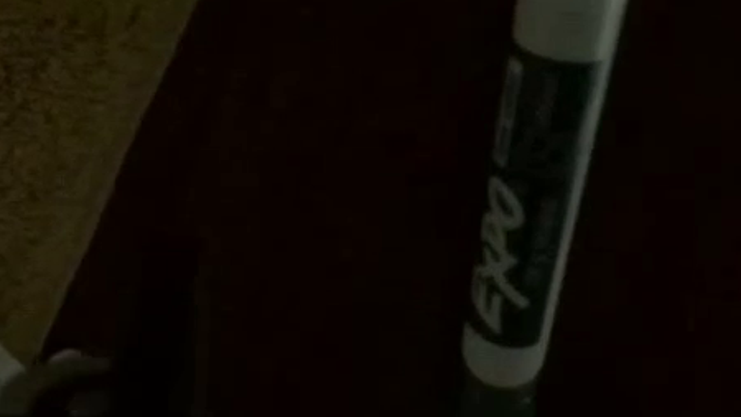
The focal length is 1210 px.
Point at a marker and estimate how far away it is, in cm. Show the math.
Location: (547, 190)
Edges: (486, 195), (578, 213)
Apparent span = sqrt((578 - 486)^2 + (213 - 195)^2) = 94 px
Physical span ≈ 1.7 cm
Depth = focal length * physical span / apparent span = 1210 * 1.7 / 94 = 21.9 cm
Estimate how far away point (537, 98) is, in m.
0.207
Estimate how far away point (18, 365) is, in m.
0.237
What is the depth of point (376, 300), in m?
0.246
